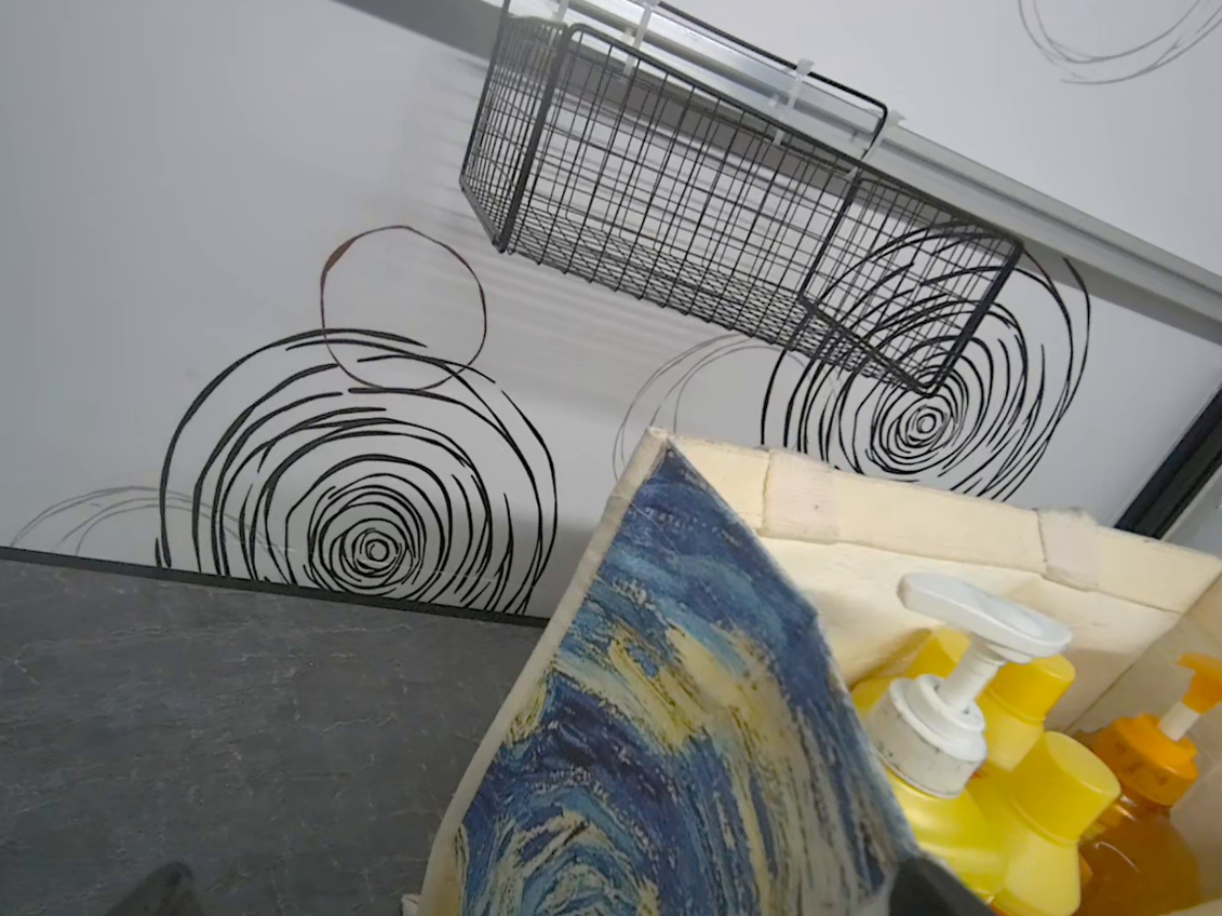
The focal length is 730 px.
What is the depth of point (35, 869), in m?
0.342
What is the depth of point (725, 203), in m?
0.510
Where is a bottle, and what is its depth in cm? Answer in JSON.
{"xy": [1143, 883], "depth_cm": 31.7}
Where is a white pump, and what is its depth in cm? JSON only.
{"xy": [927, 725], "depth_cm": 24.5}
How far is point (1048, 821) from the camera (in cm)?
26.2
